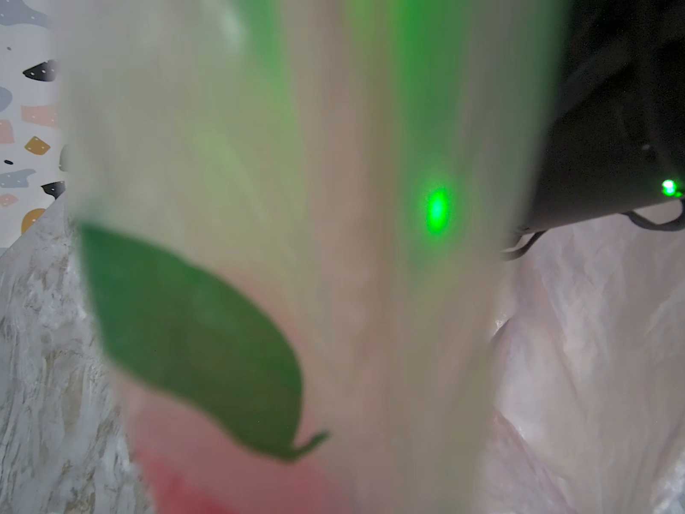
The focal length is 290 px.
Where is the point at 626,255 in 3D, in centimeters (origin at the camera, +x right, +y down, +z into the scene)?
(19.8, -0.1, 18.9)

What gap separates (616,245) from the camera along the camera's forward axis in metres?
0.192

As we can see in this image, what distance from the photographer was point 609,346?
0.581ft

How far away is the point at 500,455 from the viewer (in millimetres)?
179

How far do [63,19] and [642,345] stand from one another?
0.625 m

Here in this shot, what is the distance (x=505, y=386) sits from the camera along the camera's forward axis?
0.190m

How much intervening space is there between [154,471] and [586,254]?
1.249 ft

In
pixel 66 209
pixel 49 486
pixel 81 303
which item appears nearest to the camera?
pixel 49 486

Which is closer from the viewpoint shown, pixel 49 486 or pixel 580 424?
pixel 580 424

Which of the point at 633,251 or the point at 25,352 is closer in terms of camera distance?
the point at 633,251

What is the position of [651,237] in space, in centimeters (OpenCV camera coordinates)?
(21.3, -1.3, 18.7)

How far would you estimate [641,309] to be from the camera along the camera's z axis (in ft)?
0.582

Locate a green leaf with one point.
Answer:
(192, 339)

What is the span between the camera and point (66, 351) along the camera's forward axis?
0.336m

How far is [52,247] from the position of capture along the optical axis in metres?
0.400

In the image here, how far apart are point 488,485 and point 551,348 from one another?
9.5cm

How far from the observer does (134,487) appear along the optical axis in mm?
262

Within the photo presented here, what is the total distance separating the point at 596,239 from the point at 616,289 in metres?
0.035
